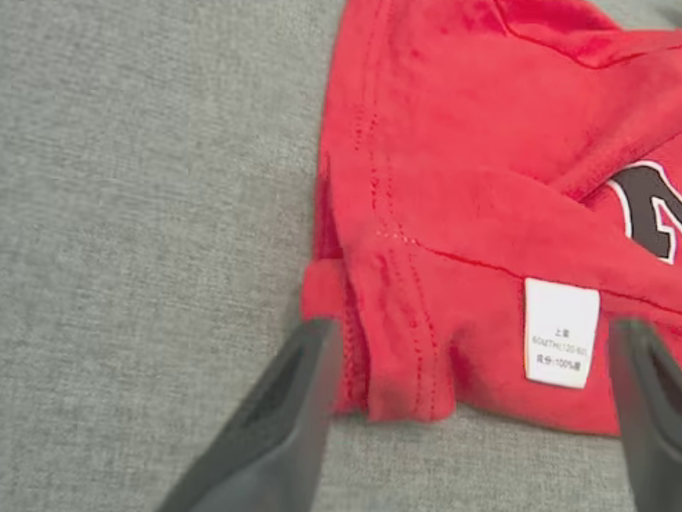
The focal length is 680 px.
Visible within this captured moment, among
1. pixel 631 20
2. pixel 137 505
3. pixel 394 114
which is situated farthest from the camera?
pixel 631 20

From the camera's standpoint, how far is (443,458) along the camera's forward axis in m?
0.187

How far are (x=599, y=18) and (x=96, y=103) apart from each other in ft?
0.736

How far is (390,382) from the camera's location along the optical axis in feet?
0.543

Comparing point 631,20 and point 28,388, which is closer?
point 28,388

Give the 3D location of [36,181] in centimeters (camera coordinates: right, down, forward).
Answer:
(-7.8, -1.9, 19.1)

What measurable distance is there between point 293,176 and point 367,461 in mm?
90

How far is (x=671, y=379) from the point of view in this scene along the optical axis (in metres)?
0.083

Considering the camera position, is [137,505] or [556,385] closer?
[137,505]

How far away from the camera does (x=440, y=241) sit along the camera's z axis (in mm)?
190

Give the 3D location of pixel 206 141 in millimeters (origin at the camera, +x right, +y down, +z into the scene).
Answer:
(-39, -34, 213)

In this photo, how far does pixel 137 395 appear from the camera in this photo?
0.565ft

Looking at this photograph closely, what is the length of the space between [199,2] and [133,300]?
113mm

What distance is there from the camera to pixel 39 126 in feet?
0.652

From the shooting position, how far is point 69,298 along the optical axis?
0.585 ft

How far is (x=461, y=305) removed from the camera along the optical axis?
18.2 centimetres

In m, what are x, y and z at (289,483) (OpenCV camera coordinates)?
(-0.006, 0.027, 0.082)

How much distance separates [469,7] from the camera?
10.78 inches

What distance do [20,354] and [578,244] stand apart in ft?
0.514

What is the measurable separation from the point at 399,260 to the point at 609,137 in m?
0.125

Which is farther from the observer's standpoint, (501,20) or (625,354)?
(501,20)

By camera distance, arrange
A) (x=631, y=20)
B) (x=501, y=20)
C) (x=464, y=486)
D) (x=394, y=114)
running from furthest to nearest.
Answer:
1. (x=631, y=20)
2. (x=501, y=20)
3. (x=394, y=114)
4. (x=464, y=486)

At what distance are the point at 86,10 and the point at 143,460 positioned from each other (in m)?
0.139
